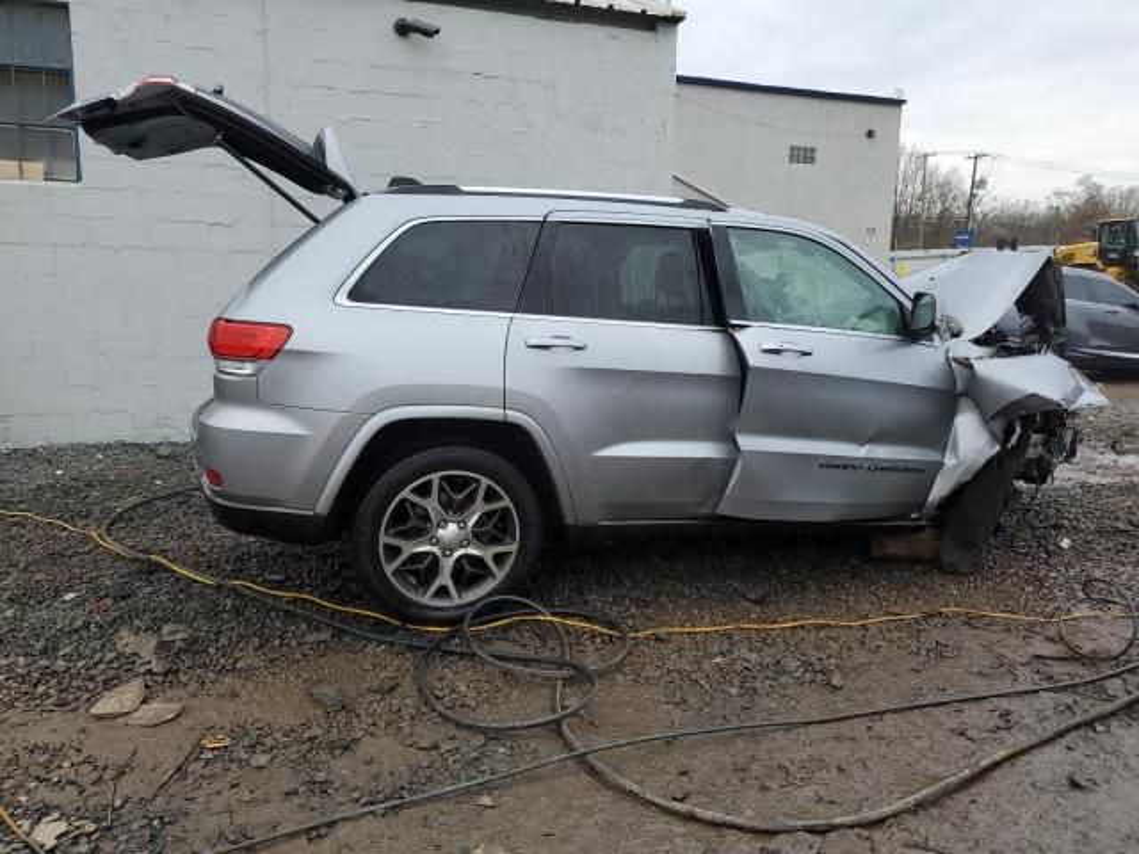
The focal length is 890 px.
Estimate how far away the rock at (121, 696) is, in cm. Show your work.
Endpoints: (89, 713), (146, 691)
Real span: about 23.0 cm
Span in the image = sqrt((146 - 89)^2 + (713 - 691)^2) = 61 px
Depth = focal length * real span / span in the image = 890 * 23.0 / 61 = 335.6 cm
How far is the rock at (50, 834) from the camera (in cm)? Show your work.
Endpoints: (64, 818), (39, 843)
Real span: about 10.4 cm
Span in the image = sqrt((64 - 39)^2 + (843 - 818)^2) = 35 px
Depth = focal length * real span / span in the image = 890 * 10.4 / 35 = 264.5 cm
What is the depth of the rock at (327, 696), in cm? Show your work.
Endpoints: (311, 698), (344, 698)
Real span: about 12.5 cm
Span in the image = 344 - 311 = 33 px
Depth = focal length * real span / span in the image = 890 * 12.5 / 33 = 337.1 cm
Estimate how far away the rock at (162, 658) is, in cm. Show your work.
Endpoints: (162, 640), (160, 676)
Real span: about 14.4 cm
Span in the image = sqrt((162 - 160)^2 + (676 - 640)^2) = 36 px
Depth = focal length * real span / span in the image = 890 * 14.4 / 36 = 356.0 cm
